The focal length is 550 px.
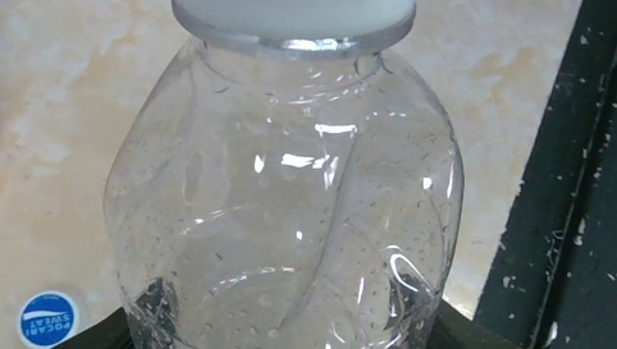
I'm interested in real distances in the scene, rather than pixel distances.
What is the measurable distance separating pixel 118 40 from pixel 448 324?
29.6 cm

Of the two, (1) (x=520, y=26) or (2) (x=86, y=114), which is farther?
(1) (x=520, y=26)

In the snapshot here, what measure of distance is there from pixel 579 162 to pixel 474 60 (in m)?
0.091

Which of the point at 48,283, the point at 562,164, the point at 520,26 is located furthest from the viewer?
the point at 520,26

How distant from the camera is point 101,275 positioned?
10.93 inches

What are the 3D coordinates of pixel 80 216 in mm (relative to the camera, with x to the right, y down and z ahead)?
(-123, 23, 290)

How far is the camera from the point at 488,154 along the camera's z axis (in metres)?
0.336

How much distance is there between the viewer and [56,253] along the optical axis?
0.280m

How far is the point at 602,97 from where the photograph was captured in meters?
0.371

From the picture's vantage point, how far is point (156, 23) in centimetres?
35.1

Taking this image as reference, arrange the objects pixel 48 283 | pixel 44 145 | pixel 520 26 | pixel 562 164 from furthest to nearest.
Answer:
pixel 520 26 > pixel 562 164 > pixel 44 145 > pixel 48 283

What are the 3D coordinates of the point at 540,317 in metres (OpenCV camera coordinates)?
(0.127, 0.079, 0.302)

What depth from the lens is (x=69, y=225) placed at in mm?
287

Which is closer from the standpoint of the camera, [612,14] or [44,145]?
[44,145]

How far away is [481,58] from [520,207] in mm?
103

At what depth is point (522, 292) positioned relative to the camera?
0.305 metres

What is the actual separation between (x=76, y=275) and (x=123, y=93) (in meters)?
0.111

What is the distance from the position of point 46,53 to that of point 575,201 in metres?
0.329

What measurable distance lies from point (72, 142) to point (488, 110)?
24.9 centimetres

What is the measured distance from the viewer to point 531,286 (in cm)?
30.7

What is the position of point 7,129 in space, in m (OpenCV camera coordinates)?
(-0.171, -0.025, 0.307)

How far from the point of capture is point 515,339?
29.2 cm

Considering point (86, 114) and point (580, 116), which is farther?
point (580, 116)
